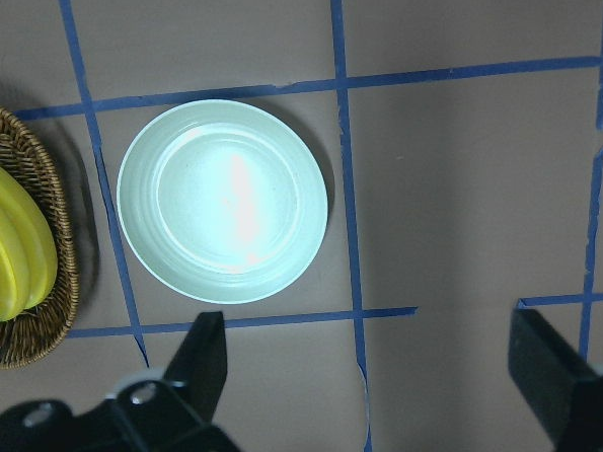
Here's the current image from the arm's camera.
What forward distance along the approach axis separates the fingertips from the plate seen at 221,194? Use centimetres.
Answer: 30.1
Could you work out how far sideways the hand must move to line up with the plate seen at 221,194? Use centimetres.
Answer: 12.6 to the left
